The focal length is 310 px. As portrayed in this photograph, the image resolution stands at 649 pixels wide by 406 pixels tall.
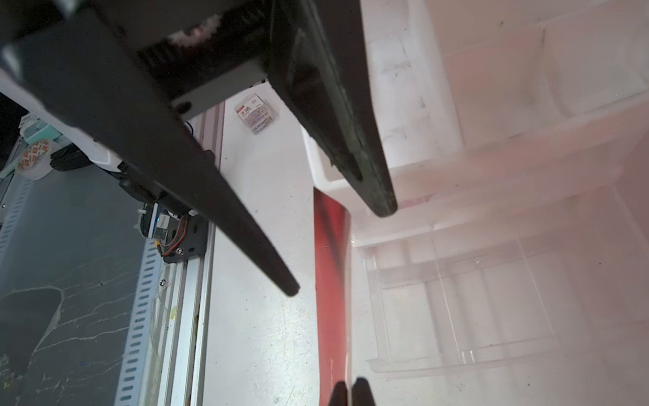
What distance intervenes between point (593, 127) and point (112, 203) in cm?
74.1

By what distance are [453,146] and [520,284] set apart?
0.24 metres

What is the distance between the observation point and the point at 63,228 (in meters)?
0.67

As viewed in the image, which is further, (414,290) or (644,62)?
(414,290)

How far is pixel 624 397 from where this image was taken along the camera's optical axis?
268 millimetres

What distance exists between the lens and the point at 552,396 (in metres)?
0.29

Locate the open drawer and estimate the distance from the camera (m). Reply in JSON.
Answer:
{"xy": [503, 306], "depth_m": 0.338}

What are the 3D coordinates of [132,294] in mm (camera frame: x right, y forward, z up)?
(-304, 531, -138)

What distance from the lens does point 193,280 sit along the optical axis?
0.50 meters

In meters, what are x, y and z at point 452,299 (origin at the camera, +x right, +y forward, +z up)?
(0.155, 0.360, -0.109)

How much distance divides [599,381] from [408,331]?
0.19 meters

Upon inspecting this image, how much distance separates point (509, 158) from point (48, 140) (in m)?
0.99

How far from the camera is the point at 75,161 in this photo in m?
0.74

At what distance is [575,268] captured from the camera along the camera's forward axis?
0.33 meters

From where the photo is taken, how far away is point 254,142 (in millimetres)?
600

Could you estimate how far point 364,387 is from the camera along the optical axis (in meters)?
0.09

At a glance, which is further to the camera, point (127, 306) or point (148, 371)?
point (127, 306)

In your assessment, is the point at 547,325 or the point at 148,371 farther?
the point at 148,371
